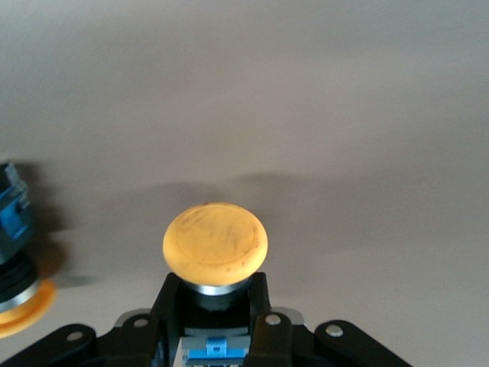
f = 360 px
1. Do you know how wide the yellow-orange button is? In meters, please.
Around 0.040 m.
